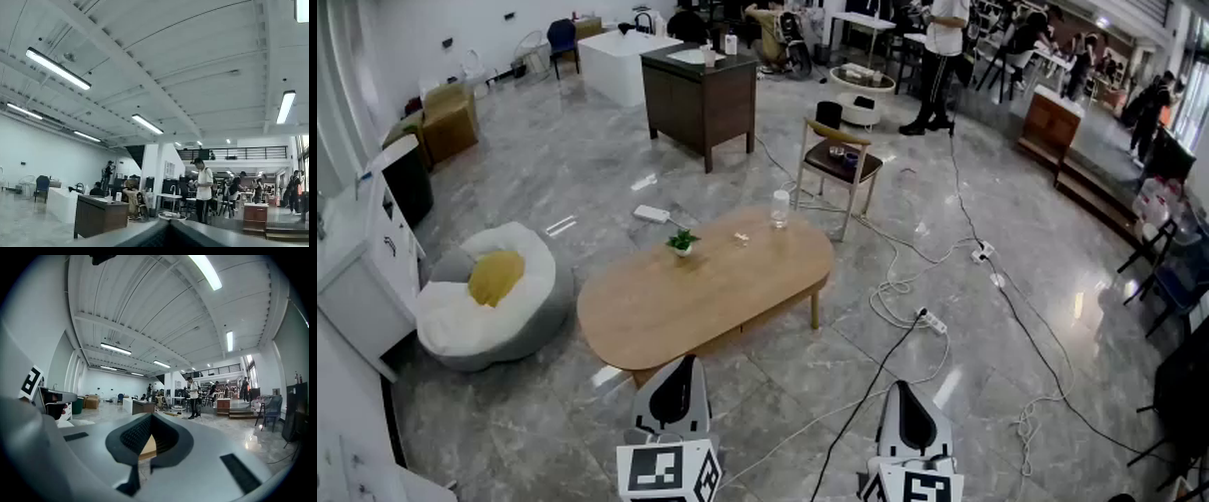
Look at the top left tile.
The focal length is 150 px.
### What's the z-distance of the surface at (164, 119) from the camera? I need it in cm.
413.3 centimeters

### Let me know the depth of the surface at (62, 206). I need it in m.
2.752 meters

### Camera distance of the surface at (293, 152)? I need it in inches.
156.2 inches

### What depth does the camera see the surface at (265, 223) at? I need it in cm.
248.8 centimeters

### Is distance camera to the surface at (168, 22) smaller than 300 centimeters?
yes

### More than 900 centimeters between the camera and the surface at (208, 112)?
no

